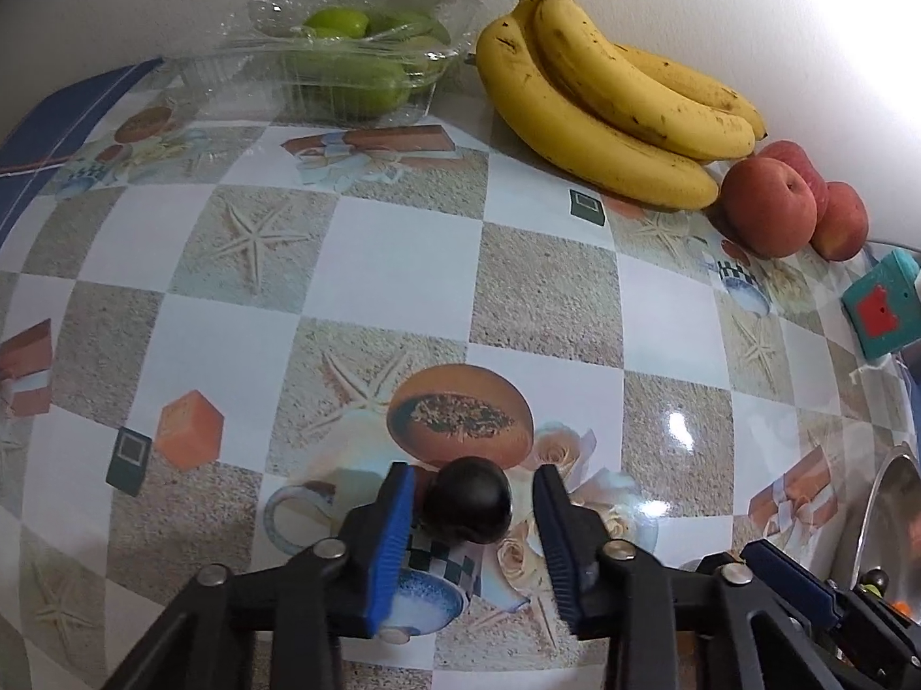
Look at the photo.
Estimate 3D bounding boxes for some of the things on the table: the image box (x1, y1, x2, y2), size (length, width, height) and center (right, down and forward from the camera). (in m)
1. black ball: [421, 456, 511, 544], [0.026, 0.026, 0.020], [0.001, 0.050, 0.120] m

